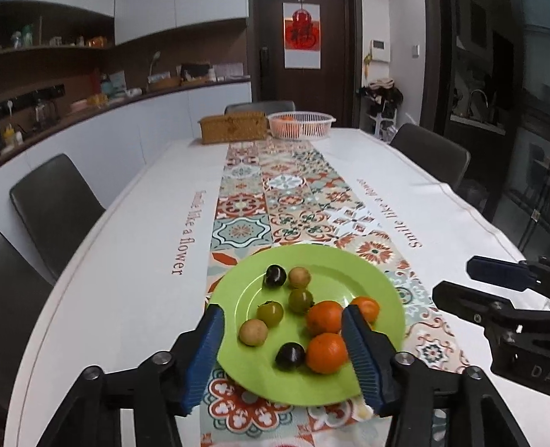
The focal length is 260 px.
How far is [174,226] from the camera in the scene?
0.454m

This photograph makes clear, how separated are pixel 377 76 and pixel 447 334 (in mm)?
2374

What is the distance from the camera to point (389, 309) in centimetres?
25.4

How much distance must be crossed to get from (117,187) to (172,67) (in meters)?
1.134

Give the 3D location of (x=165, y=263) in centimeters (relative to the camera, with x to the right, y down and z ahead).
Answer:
(-16.9, 5.9, 36.5)

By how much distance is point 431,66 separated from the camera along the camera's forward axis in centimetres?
133.6

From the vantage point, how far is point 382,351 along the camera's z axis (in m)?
0.078

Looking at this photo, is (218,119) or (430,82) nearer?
(218,119)

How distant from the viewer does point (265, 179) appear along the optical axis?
0.613 meters

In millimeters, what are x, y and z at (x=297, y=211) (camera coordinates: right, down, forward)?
(42, -24, 479)

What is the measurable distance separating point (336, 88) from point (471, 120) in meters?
1.316

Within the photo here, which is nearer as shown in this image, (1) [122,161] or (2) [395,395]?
(2) [395,395]

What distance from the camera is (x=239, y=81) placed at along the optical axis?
5.475 ft

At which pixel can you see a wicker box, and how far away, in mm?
(232, 127), 914 mm

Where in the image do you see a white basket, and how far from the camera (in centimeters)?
(300, 122), 87.7 centimeters

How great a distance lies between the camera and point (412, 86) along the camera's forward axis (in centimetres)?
162.0

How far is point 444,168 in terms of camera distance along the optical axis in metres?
0.609

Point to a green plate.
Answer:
(327, 390)

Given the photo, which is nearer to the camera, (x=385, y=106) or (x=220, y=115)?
(x=220, y=115)

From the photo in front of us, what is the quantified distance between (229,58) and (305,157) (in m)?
1.589
